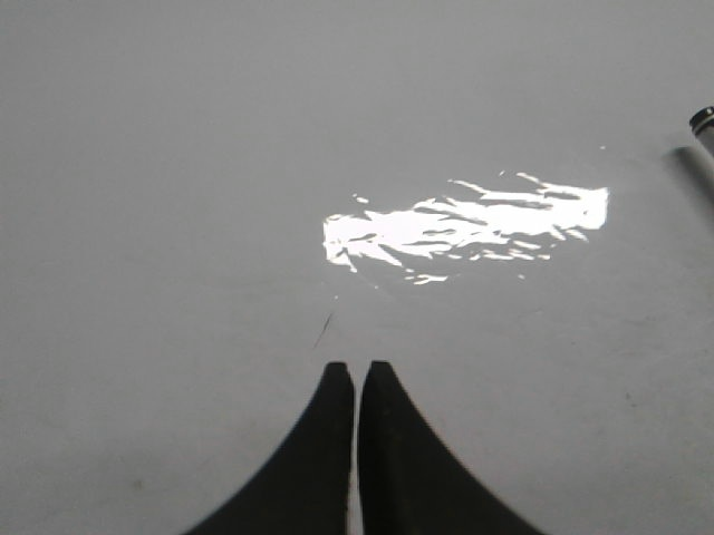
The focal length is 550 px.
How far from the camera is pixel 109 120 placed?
0.250 m

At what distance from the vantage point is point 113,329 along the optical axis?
8.31 inches

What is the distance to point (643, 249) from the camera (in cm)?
24.4

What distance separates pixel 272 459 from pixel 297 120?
202 mm

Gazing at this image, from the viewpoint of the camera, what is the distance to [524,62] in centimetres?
28.8

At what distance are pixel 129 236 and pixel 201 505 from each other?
10.9 centimetres

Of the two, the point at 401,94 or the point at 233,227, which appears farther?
the point at 401,94

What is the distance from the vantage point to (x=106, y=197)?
23.5 centimetres

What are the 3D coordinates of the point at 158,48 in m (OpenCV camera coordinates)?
(-0.096, -0.095, 0.268)

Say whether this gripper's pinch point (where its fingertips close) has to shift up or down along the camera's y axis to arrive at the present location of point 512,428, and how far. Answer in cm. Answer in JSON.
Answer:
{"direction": "down", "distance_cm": 3.3}

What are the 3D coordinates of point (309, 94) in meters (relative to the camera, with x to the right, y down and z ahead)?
(-0.023, -0.072, 0.264)

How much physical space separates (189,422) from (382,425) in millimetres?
132

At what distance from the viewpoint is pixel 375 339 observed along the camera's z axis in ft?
0.704

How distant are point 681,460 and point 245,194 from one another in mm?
196

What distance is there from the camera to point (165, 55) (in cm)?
26.7

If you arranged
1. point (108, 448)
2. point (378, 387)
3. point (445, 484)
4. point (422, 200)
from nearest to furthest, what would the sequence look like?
point (445, 484)
point (378, 387)
point (108, 448)
point (422, 200)

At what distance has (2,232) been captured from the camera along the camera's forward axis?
0.225 meters

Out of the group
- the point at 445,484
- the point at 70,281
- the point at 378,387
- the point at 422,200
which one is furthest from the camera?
the point at 422,200

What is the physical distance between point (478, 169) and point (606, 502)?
144 millimetres

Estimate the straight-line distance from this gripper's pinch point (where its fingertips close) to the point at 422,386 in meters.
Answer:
0.095

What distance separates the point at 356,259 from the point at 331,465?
6.26 inches

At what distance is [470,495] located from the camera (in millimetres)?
70

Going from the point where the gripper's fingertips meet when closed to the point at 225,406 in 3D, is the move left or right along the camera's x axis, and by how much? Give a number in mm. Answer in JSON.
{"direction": "left", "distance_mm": 47}

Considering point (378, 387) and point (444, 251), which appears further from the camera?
point (444, 251)

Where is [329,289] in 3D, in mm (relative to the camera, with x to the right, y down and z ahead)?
(-12, 18, 225)

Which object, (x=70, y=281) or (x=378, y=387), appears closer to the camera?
(x=378, y=387)

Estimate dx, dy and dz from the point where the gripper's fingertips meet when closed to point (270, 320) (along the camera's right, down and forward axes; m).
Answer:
(-0.034, -0.003, 0.101)
